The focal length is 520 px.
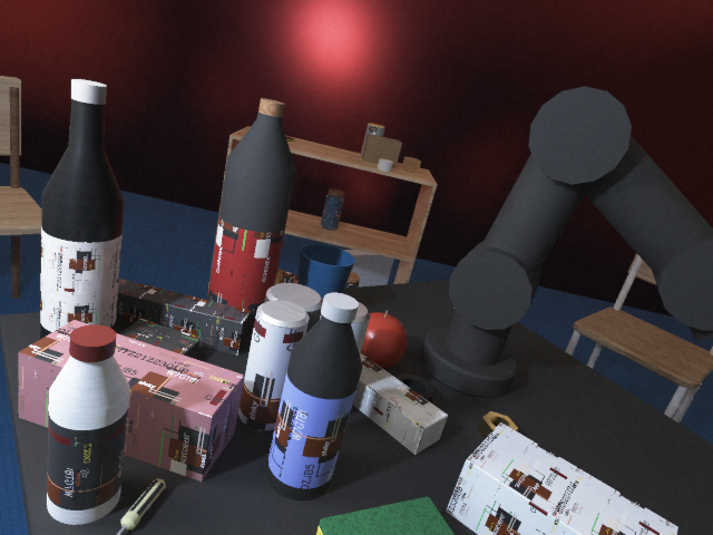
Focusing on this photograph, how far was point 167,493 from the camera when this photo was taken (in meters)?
0.449

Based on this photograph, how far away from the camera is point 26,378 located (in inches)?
18.48

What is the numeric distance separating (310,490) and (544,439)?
332 millimetres

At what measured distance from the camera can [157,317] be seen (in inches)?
25.76

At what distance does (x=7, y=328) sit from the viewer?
60.8 cm

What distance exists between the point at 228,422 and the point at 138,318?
235mm

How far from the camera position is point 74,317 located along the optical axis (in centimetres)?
54.8

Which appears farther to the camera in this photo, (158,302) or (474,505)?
(158,302)

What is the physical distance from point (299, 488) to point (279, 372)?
0.110 metres

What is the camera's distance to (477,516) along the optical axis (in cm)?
48.2

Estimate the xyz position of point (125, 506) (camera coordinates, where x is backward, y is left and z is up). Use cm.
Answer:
(-42.7, 19.2, -19.8)

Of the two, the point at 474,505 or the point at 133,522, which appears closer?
the point at 133,522

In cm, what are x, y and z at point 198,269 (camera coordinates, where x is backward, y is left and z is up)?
(-270.6, 82.7, -0.9)

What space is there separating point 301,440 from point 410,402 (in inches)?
7.16

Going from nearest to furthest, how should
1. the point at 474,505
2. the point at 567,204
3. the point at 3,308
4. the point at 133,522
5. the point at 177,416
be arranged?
the point at 133,522 → the point at 177,416 → the point at 474,505 → the point at 567,204 → the point at 3,308

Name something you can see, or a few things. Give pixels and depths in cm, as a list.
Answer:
- screwdriver [142,505]: 41.8 cm
- bottle [315,404]: 43.5 cm
- can [270,361]: 51.1 cm

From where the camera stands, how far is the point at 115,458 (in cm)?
40.1

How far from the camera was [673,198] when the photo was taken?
601 mm
